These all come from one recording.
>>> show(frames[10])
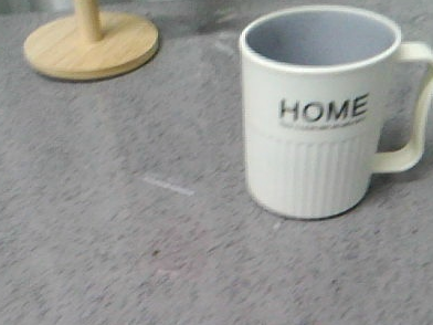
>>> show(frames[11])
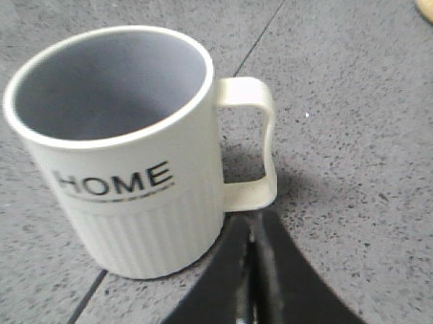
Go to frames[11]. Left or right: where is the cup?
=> Left.
